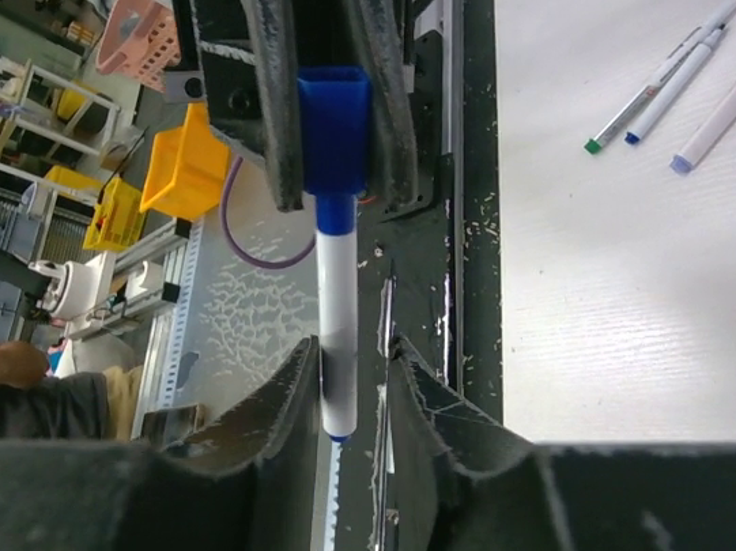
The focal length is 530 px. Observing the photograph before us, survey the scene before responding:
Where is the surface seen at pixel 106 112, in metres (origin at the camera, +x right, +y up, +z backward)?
(-2.161, 1.350, -4.362)

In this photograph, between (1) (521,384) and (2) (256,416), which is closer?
(2) (256,416)

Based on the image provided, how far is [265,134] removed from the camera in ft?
0.335

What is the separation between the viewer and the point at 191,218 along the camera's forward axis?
829 mm

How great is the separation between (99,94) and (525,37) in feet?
15.460

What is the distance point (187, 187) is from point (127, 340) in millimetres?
661

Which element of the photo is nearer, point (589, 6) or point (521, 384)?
point (521, 384)

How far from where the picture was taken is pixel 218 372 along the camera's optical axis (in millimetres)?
656

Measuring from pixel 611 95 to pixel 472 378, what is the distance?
0.232m

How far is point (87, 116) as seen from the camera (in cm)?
436.7

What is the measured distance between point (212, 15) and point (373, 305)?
1.196 feet

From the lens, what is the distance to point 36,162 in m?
4.235

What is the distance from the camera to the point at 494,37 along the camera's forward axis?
1.612 ft

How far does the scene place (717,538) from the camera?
0.103ft

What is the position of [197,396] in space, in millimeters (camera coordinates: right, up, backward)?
(-218, -155, -674)

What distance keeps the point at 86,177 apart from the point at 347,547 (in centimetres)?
423.7

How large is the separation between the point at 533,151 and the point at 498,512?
40.7 cm

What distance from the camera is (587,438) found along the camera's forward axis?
327 mm

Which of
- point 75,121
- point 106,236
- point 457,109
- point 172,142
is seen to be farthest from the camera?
point 75,121

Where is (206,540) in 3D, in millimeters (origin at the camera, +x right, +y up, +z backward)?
(-14, -23, -45)

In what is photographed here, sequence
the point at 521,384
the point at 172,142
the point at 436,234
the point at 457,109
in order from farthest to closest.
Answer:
the point at 172,142, the point at 457,109, the point at 436,234, the point at 521,384

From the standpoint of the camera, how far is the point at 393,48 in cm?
10.3

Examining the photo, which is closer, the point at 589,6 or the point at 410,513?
the point at 410,513
